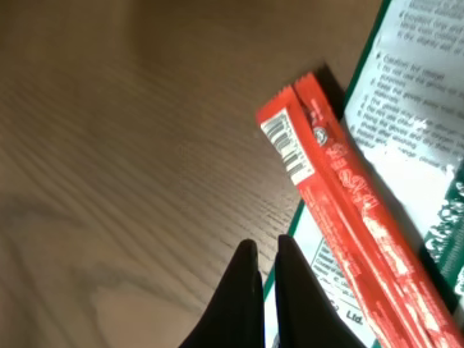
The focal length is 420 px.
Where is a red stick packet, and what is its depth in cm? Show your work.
Pixel: (412, 325)
Edges: (330, 245), (389, 212)
Apparent size = √((389 − 330)² + (245 − 212)²) = 68 px
True size ≈ 2.7 cm
Depth = focal length × true size ÷ apparent size = 420 × 2.7 ÷ 68 = 16.7 cm
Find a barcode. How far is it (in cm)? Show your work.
Pixel: (279, 131)
Edges: (272, 117), (307, 176)
Apparent size = √((307 − 272)² + (176 − 117)²) = 69 px
True size ≈ 3.0 cm
Depth = focal length × true size ÷ apparent size = 420 × 3.0 ÷ 69 = 18.3 cm
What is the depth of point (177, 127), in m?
0.224
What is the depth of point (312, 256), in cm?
17.9
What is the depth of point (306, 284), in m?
0.069
